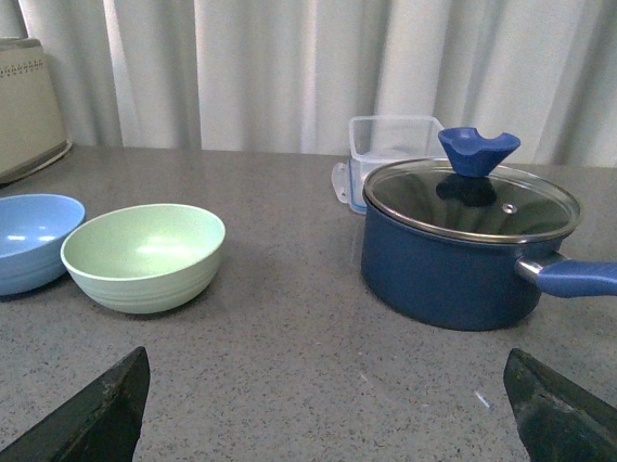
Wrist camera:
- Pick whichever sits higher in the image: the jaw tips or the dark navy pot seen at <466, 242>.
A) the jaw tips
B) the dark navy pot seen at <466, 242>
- B) the dark navy pot seen at <466, 242>
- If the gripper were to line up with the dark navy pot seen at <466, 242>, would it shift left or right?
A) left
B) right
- B) right
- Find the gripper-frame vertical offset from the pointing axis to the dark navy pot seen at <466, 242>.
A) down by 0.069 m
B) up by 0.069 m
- A) down by 0.069 m
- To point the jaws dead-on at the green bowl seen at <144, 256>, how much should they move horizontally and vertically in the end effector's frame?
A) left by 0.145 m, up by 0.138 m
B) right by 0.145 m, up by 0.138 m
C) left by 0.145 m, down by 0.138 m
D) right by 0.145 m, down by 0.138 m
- C) left by 0.145 m, down by 0.138 m
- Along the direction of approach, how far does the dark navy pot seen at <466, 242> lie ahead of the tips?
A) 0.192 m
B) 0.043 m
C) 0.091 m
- A) 0.192 m
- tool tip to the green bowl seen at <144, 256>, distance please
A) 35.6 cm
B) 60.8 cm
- A) 35.6 cm
